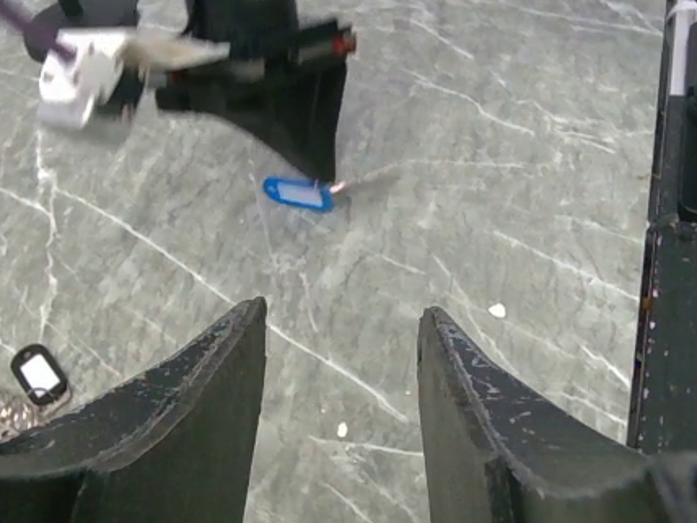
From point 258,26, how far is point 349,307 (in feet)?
0.530

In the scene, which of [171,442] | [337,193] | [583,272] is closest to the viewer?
[171,442]

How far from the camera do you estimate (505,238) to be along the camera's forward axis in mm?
418

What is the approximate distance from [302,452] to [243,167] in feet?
0.751

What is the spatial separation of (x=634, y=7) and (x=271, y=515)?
1.544ft

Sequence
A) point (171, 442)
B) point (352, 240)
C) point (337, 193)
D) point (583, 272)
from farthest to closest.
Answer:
1. point (337, 193)
2. point (352, 240)
3. point (583, 272)
4. point (171, 442)

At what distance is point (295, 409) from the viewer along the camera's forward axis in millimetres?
370

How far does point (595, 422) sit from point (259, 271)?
0.698 feet

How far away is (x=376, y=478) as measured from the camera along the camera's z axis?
33.7 cm

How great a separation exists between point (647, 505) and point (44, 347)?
437 mm

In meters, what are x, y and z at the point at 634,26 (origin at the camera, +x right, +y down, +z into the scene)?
(0.223, -0.183, 0.532)

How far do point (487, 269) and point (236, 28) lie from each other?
0.191m

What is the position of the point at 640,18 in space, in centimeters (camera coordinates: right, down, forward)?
(23.1, -19.2, 53.9)

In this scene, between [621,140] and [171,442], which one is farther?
[621,140]

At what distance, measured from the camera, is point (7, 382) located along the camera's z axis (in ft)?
1.372

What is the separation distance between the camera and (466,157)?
18.55 inches

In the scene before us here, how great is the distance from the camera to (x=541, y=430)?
8.3 cm

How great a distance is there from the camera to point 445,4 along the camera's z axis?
60.2 cm

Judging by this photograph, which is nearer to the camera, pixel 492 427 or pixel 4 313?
pixel 492 427

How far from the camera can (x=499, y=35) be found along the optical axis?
55.8cm

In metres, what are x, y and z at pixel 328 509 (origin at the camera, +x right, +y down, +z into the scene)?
(-0.009, 0.115, 0.333)

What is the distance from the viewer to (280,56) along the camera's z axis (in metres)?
0.354

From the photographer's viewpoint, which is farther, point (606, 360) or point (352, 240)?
point (352, 240)
